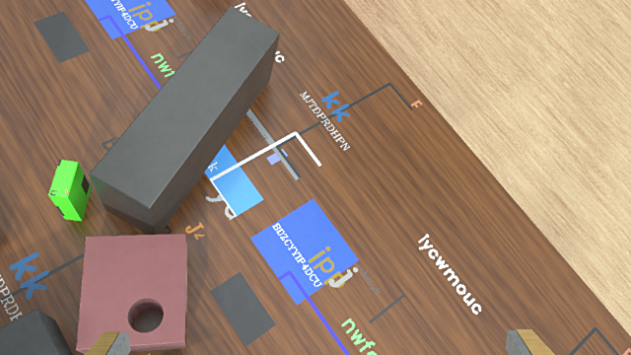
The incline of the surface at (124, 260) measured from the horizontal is 0°.
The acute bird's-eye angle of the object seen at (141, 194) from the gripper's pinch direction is 63°.
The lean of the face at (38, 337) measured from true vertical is 90°.
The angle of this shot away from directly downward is 27°.
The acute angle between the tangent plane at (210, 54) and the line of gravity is 90°.
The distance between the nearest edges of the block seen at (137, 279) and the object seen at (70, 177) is 2.8 cm.
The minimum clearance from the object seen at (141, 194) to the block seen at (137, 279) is 0.8 cm.
